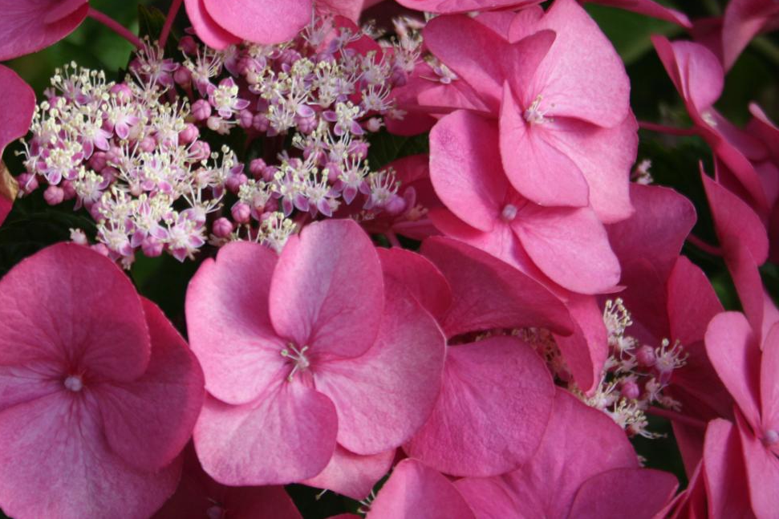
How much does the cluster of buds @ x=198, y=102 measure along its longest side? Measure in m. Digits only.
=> 0.071
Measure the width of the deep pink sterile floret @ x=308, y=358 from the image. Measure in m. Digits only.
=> 0.047
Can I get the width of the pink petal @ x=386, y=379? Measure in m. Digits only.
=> 0.027
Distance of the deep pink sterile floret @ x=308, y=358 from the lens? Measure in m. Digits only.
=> 0.288
